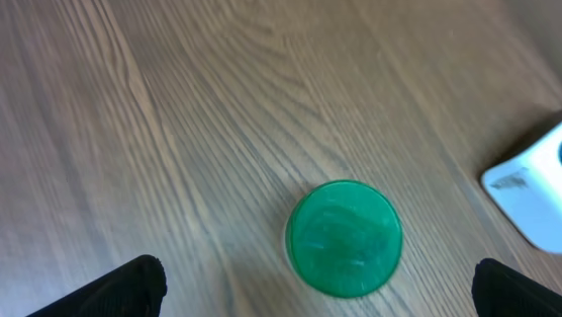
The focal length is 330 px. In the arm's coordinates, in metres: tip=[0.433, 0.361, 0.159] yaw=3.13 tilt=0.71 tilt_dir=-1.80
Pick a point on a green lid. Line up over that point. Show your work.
Green lid: at (342, 230)
Spot straight below the gripper: (292, 260)
Error right in the picture ≈ 0.027 m
Error up in the picture ≈ 0.015 m
Picture right, in the arm's axes = (cos(yaw), sin(yaw)) = (cos(3.13), sin(3.13)) = (-1.000, 0.012)
Picture up, in the arm's axes = (-sin(yaw), cos(yaw)) = (-0.012, -1.000)
Move = error right · picture right + error up · picture up = 0.027 · (-1.000, 0.012) + 0.015 · (-0.012, -1.000) = (-0.027, -0.015) m
Target = tip + move = (0.433, 0.361) + (-0.027, -0.015) = (0.406, 0.346) m
Length of the move = √((-0.027)² + (-0.015)²) = 0.031 m
Lined up to begin with (within 0.02 m)? 0.031 ≥ 0.02, so no
